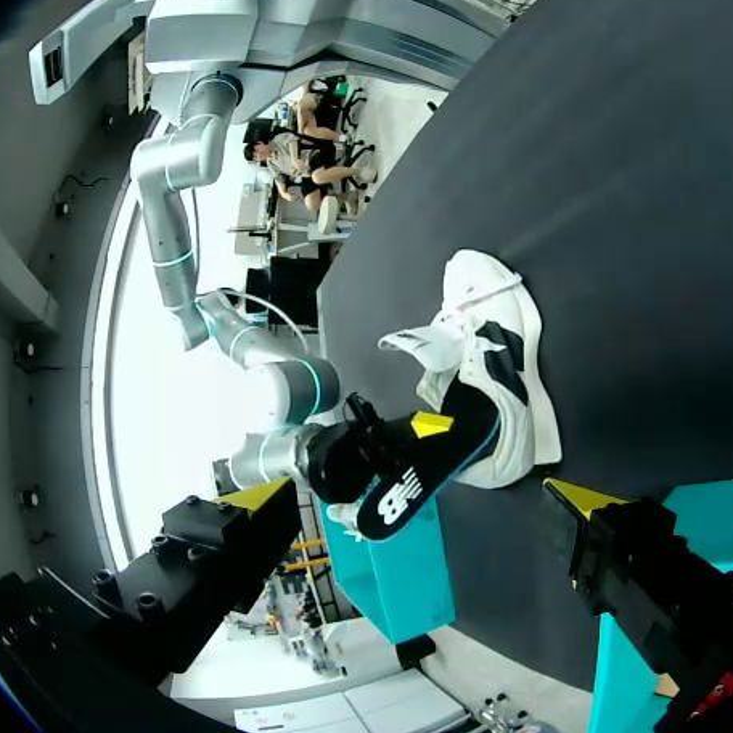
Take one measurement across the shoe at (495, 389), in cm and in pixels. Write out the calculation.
Actual span ≈ 21.1 cm
Opposite edges: (444, 301), (538, 464)
Apparent span = √((538 − 444)² + (464 − 301)²) = 188 px
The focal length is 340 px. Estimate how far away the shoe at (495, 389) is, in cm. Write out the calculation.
Distance from the camera = focal length × actual span / apparent span = 340 × 21.1 / 188 = 38.2 cm
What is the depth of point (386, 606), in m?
0.460
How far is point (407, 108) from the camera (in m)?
2.159
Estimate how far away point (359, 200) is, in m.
3.000
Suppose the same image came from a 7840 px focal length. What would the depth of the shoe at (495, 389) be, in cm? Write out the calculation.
Distance from the camera = focal length × actual span / apparent span = 7840 × 21.1 / 188 = 879.9 cm
